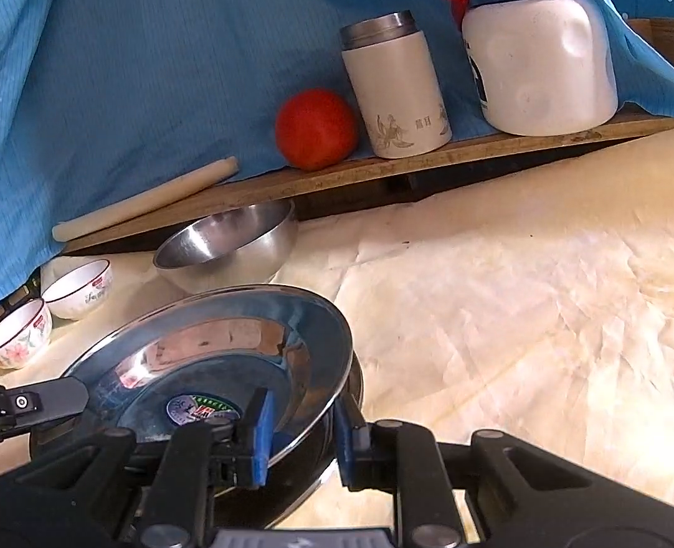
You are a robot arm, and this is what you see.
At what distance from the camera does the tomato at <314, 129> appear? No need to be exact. 364 mm
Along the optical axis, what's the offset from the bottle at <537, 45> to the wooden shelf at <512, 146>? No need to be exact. 60 mm
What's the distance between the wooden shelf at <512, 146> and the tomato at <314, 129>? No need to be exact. 158 mm
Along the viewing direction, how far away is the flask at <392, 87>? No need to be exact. 322 mm
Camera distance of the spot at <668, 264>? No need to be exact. 229 mm
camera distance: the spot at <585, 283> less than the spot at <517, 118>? Yes
